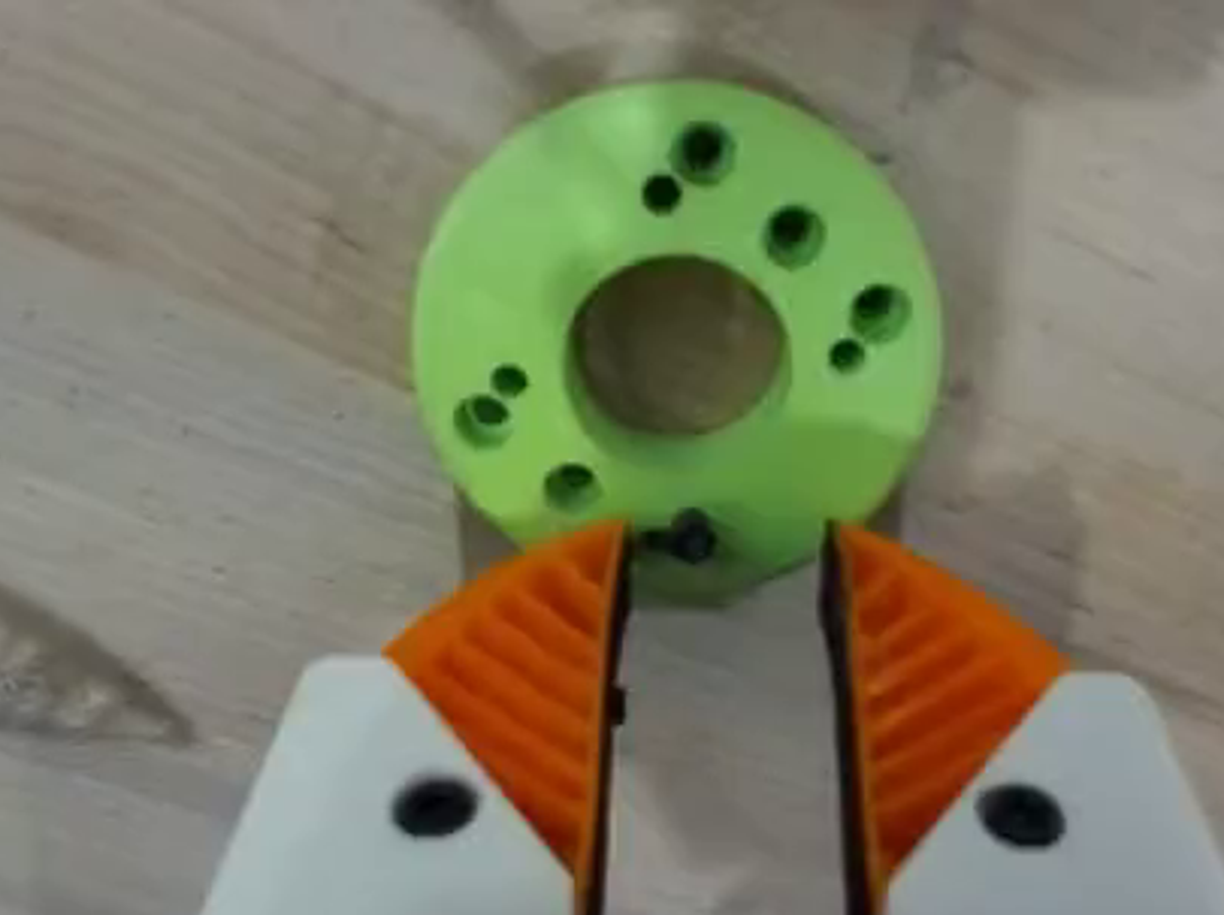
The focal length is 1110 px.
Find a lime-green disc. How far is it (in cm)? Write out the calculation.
Pixel: (672, 167)
Edge pixels: (437, 233), (920, 433)
Apparent size = √((920 − 437)² + (433 − 233)²) = 523 px
True size ≈ 9.1 cm
Distance from the camera = focal length × true size ÷ apparent size = 1110 × 9.1 ÷ 523 = 19.3 cm
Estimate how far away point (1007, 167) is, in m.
0.195
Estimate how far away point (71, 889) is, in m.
0.256
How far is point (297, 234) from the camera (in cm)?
19.6
